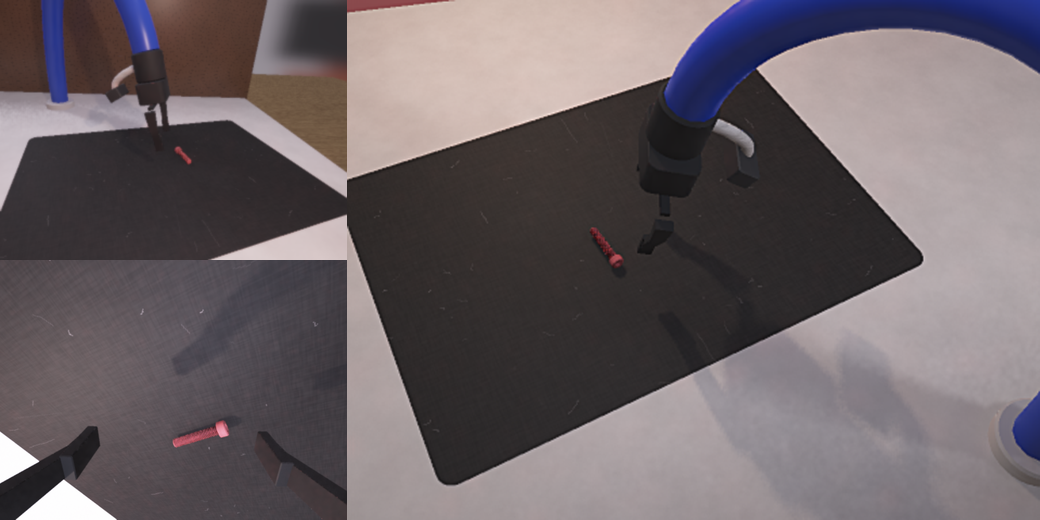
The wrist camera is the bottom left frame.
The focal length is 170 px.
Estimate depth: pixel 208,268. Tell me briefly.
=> Close to 0.111 m.
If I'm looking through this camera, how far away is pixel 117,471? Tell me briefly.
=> I'd estimate 0.258 m.
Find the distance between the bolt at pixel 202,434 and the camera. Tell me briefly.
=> Looks like 0.179 m.
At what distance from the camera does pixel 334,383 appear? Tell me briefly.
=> Approximately 0.141 m.
